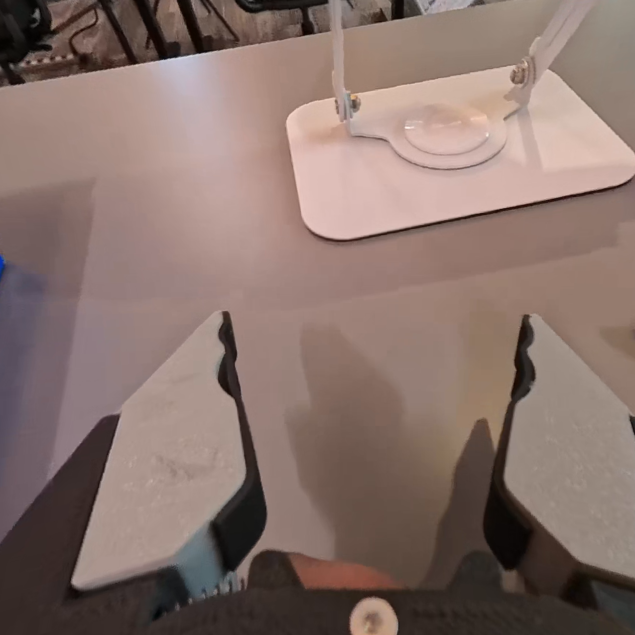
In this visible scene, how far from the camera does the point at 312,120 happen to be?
13.15 inches

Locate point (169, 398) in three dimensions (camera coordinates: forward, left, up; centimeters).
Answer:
(9.5, 3.2, -1.9)

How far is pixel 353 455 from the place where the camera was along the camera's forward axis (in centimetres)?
17.2

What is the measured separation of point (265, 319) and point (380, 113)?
0.203 meters

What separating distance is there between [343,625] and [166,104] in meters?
0.431

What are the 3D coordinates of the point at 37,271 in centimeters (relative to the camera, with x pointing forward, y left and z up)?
(28.5, 17.1, 2.7)

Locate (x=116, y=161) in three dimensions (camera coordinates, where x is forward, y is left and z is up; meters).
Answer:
(0.349, 0.150, 0.119)

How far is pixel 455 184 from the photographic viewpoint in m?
0.262

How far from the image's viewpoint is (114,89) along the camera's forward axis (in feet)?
1.393

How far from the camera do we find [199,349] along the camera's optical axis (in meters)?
0.112

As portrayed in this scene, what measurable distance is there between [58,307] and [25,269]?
0.157 ft

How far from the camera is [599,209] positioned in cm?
23.0

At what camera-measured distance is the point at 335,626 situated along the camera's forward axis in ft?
0.155

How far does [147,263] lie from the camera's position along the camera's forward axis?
0.890 feet

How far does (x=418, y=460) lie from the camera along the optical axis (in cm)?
16.4

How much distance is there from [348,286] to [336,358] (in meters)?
0.048
